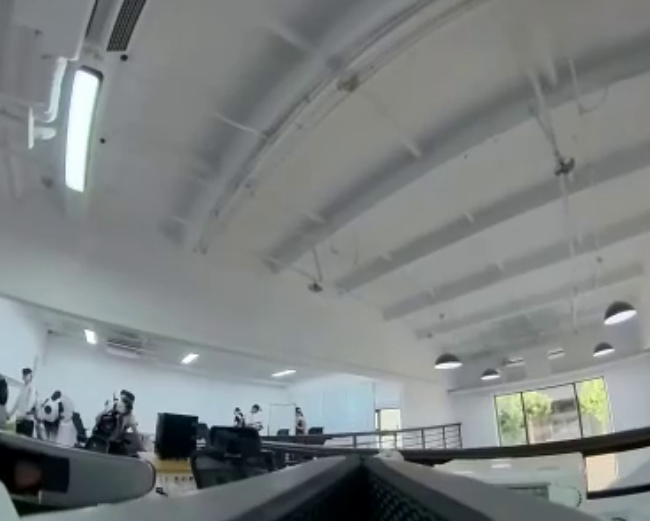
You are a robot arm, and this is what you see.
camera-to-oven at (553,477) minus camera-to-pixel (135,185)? -8.7 ft
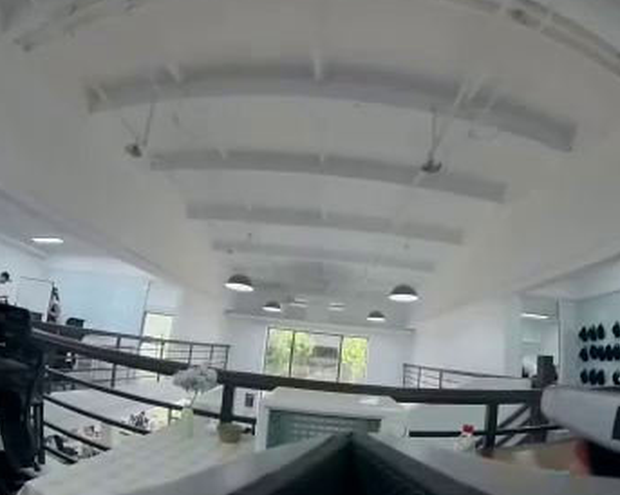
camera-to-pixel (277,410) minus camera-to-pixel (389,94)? -6.1 ft
